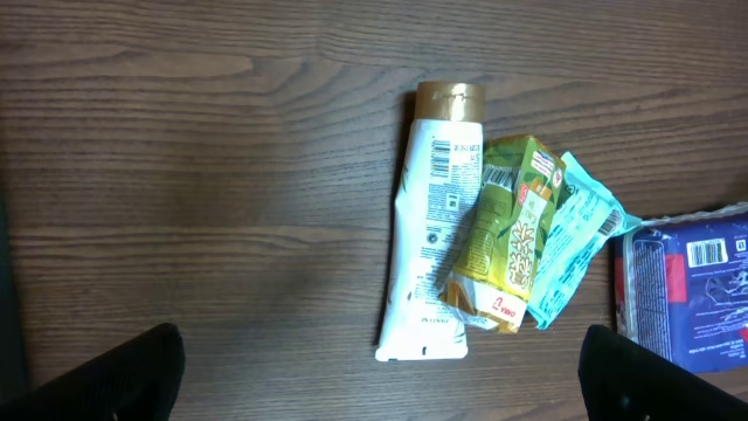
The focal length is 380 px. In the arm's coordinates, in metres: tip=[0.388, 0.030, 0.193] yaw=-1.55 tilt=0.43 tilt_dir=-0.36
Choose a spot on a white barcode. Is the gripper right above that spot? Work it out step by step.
White barcode: at (711, 253)
Where the gripper would land: (328, 240)
Error right in the picture ≈ 0.289 m
Error up in the picture ≈ -0.005 m
Picture right, in the arm's axes = (cos(yaw), sin(yaw)) = (cos(-1.55), sin(-1.55)) = (0.021, -1.000)
Picture up, in the arm's axes = (-sin(yaw), cos(yaw)) = (1.000, 0.021)
Move = error right × picture right + error up × picture up = 0.289 × (0.021, -1.000) + (-0.005) × (1.000, 0.021) = (0.001, -0.289) m
Target = tip + move = (0.388, 0.030) + (0.001, -0.289) = (0.389, -0.259) m
Distance to move = √(0.001² + (-0.289)²) = 0.289 m
Lined up (within 0.02 m)? 0.289 ≥ 0.02, so no
